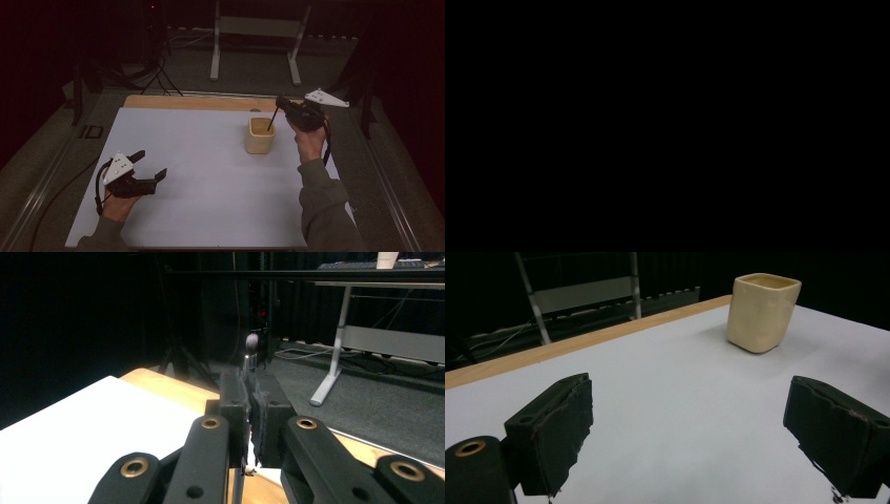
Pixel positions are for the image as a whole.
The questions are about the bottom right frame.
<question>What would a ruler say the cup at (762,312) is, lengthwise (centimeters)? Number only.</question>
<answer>14.1</answer>
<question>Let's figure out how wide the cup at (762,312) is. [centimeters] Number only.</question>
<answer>9.7</answer>
